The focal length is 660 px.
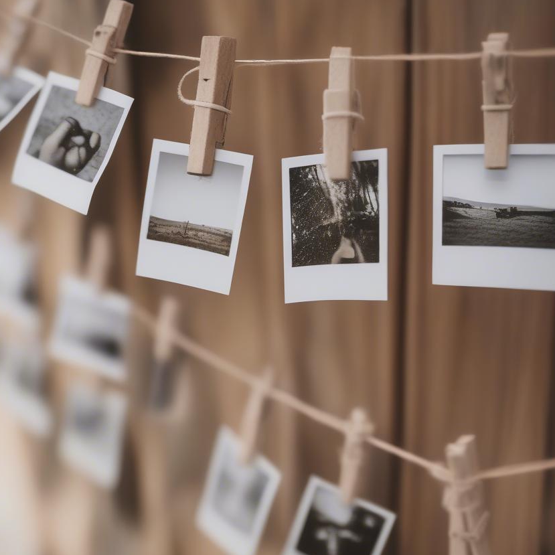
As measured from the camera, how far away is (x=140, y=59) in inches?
32.4

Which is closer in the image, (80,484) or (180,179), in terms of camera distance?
(180,179)

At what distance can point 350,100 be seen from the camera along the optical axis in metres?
0.54

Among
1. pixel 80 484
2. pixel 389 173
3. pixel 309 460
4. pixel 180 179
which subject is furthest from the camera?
pixel 80 484

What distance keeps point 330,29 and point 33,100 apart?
0.41m

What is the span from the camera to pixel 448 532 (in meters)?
0.81

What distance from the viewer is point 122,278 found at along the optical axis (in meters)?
0.93

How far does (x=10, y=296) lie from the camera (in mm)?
1009

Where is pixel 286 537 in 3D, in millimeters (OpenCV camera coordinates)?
(13, 356, 913)

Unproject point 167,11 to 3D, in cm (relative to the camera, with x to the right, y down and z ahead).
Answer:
(-13, -32, 78)

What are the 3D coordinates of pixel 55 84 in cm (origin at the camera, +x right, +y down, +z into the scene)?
(-22, -19, 64)

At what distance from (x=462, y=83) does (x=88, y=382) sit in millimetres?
682

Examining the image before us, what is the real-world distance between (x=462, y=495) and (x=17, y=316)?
0.72m

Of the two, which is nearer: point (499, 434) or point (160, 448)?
point (499, 434)

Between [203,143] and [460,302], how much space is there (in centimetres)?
35

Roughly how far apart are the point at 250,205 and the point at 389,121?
19 centimetres

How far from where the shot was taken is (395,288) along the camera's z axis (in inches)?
29.9

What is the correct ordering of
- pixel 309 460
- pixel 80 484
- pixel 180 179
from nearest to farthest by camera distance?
1. pixel 180 179
2. pixel 309 460
3. pixel 80 484

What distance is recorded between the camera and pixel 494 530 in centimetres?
78

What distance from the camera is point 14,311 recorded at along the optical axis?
40.0 inches

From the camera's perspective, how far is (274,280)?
0.83 m

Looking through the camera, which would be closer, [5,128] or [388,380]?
[388,380]

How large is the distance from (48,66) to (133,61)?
0.14 m
